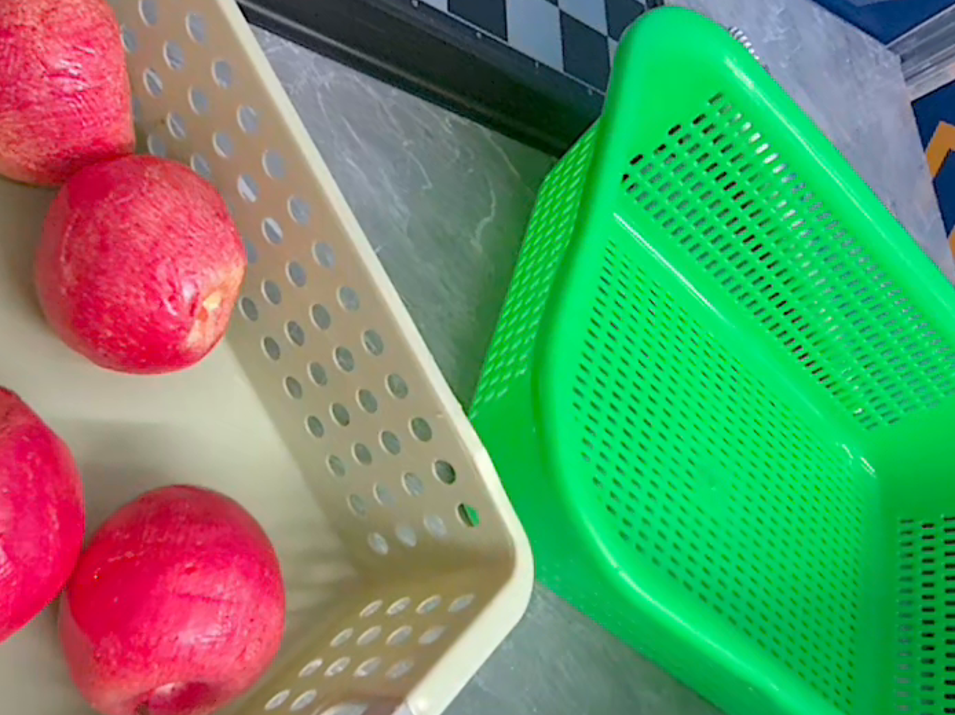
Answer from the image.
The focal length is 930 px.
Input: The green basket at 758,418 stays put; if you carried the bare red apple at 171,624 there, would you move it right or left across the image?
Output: right
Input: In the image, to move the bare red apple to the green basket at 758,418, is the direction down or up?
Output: up
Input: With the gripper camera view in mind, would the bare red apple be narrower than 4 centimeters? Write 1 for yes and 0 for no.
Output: 0
